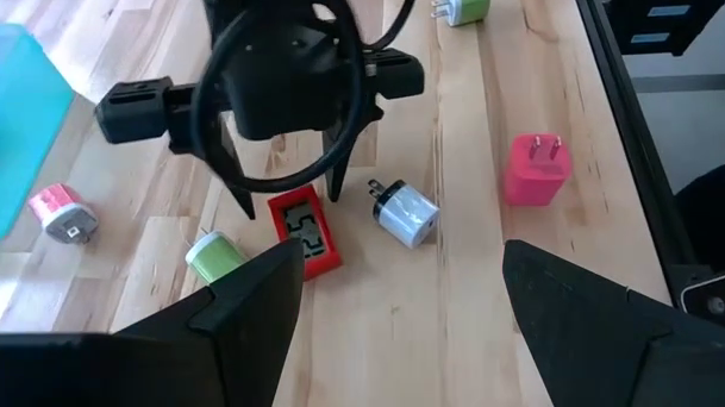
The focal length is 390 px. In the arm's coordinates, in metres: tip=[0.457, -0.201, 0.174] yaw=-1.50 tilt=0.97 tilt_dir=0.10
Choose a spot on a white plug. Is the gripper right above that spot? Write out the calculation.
White plug: pixel (405, 212)
Where the gripper would land: (396, 373)
Error right in the picture ≈ 0.008 m
Error up in the picture ≈ 0.087 m
Picture right, in the arm's axes = (cos(yaw), sin(yaw)) = (cos(-1.50), sin(-1.50)) = (0.071, -0.997)
Picture up, in the arm's axes = (-sin(yaw), cos(yaw)) = (0.997, 0.071)
Move = error right × picture right + error up × picture up = 0.008 × (0.071, -0.997) + 0.087 × (0.997, 0.071) = (0.087, -0.002) m
Goal = tip + move = (0.457, -0.201) + (0.087, -0.002) = (0.544, -0.203) m
Length of the move = √(0.087² + (-0.002)²) = 0.087 m
Lined up (within 0.02 m)? 0.087 ≥ 0.02, so no
